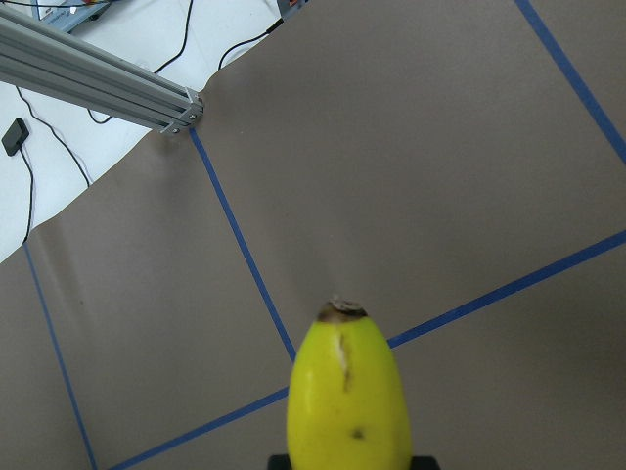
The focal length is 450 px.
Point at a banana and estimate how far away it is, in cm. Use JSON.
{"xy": [346, 406], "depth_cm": 13.3}
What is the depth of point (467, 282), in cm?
44.8
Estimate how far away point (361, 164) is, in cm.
50.1
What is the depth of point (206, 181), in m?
0.60
